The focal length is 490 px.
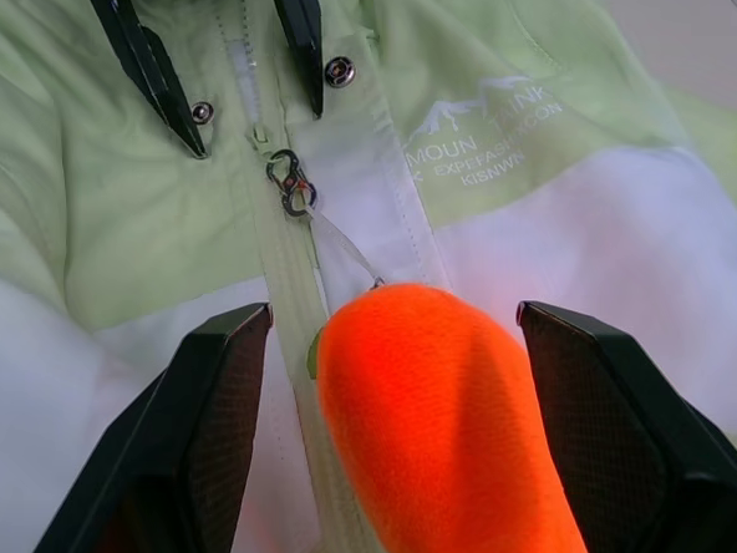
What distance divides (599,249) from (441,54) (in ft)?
0.346

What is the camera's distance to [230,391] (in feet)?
0.243

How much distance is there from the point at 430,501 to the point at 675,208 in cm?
13.0

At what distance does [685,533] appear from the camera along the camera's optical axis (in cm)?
5.9

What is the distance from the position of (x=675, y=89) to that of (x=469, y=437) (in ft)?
0.758

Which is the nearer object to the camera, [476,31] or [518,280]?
[518,280]

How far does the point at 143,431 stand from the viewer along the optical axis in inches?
2.48

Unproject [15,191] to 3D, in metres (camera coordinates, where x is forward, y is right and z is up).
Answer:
(0.157, -0.115, 0.028)

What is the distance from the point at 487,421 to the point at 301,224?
95mm

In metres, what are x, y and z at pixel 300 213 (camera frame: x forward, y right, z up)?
(0.172, -0.024, 0.022)

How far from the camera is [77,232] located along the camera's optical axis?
6.56 inches

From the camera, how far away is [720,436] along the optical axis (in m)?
0.062

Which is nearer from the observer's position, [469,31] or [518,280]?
[518,280]

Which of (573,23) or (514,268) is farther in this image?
(573,23)

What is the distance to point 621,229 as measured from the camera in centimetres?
16.1

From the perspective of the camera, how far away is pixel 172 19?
208 mm

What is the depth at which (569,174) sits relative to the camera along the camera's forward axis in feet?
0.557

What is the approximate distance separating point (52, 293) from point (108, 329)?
0.019 m

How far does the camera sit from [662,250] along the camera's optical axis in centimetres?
15.5

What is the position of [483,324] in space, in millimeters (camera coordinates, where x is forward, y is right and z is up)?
(122, 28, -12)
